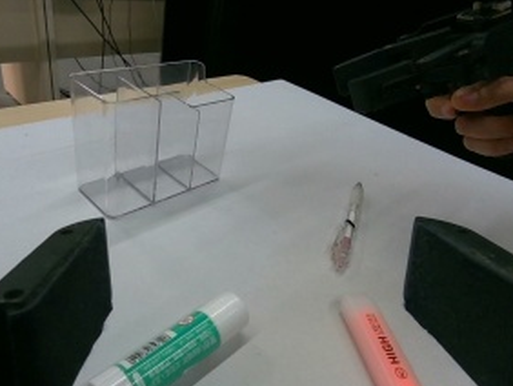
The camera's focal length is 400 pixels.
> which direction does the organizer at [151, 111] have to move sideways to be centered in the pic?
Right.
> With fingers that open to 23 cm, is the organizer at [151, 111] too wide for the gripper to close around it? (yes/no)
No.
